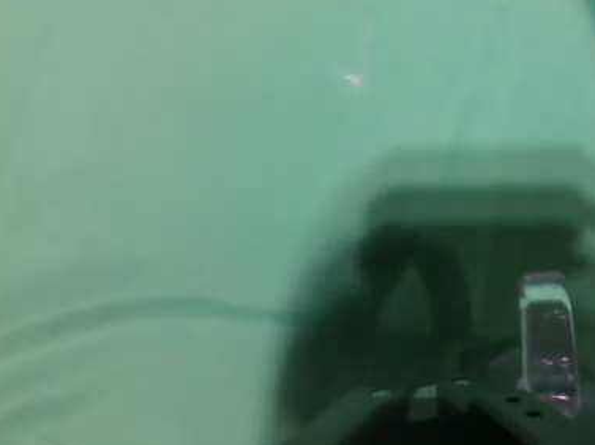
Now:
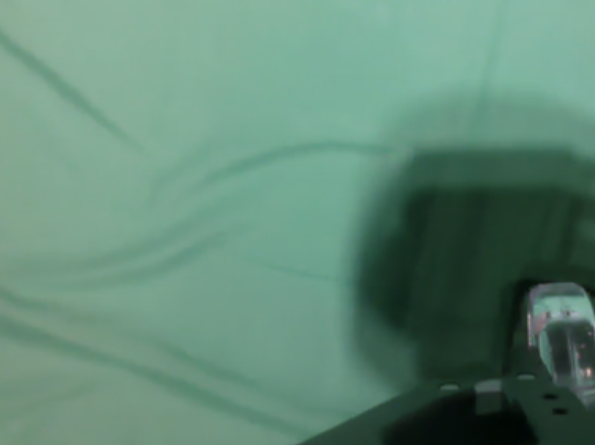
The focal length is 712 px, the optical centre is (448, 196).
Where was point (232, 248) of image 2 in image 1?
[46, 433]
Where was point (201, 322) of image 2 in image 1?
out of view
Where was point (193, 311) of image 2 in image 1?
out of view
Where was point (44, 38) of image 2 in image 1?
out of view
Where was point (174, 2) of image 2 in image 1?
[6, 95]
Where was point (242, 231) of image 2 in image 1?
[63, 410]
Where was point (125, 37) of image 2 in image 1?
out of view
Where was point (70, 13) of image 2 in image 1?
out of view
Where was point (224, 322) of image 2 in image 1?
out of view
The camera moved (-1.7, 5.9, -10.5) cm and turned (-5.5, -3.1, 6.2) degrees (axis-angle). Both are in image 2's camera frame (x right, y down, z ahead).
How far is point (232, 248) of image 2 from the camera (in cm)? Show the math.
In image 1: (46, 433)
Lens distortion: small
With the camera's turn undone = (46, 433) rotated by (5.5, 3.1, -6.2) degrees = (128, 391)
Parallax in y = 391 - 248 = 143 px
Pixels from centre = 391 - 196 = 195 px
Depth = (focal length * move down - pixels from centre * move ahead) / parallax = (712 * 5.9 - 195 * (-10.5)) / 143 = (4200.8 - (-2047.5)) / 143 = 6248.3 / 143 = 43.7 cm
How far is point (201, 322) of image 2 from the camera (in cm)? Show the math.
In image 1: out of view, so can't triangulate
Estimated depth: about 44.7 cm
